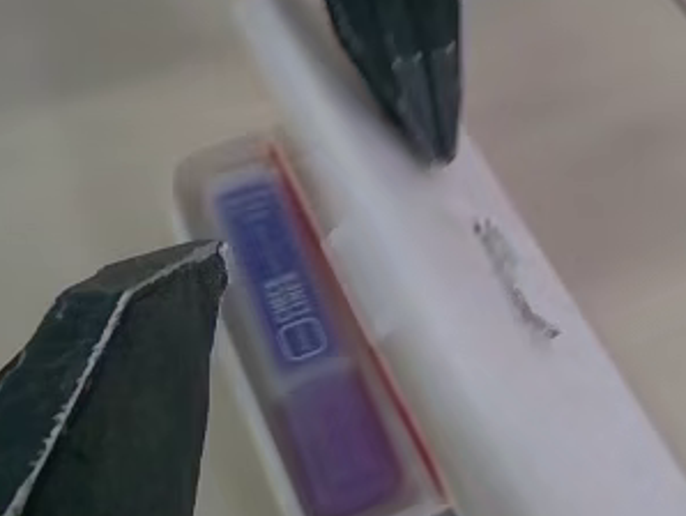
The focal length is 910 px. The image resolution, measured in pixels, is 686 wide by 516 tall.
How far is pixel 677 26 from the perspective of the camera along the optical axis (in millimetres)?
337

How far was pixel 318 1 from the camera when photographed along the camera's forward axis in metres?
0.333

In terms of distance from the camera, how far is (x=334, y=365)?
0.830ft

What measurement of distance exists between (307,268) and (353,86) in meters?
0.057

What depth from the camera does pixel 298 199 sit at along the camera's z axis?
0.919 ft

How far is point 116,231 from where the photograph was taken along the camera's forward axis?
0.293 metres

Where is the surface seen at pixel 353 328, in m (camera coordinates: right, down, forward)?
(0.004, 0.019, 0.259)

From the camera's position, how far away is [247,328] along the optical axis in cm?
26.0

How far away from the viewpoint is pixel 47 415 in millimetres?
68

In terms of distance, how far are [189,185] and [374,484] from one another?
0.373ft

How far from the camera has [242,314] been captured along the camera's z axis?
26.2 cm

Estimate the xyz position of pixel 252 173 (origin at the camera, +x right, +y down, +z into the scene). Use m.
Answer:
(-0.028, -0.027, 0.293)

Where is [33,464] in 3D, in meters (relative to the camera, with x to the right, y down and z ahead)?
(-0.020, 0.014, 0.065)

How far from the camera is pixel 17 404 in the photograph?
6.9 cm
